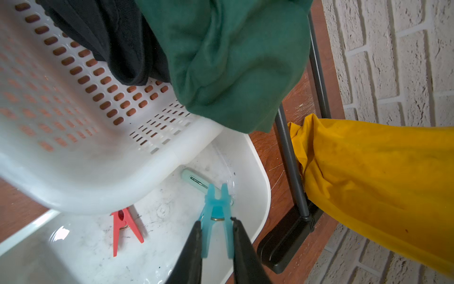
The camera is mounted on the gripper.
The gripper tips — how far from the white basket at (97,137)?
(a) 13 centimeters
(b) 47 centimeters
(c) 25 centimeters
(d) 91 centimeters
a
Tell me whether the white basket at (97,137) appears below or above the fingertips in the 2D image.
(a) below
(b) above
b
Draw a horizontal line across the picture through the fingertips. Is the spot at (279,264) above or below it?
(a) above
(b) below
b
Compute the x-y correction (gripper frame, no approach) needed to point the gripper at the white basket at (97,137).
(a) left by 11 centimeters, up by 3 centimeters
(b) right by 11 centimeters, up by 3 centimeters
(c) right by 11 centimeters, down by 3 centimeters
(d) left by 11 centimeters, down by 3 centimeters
a
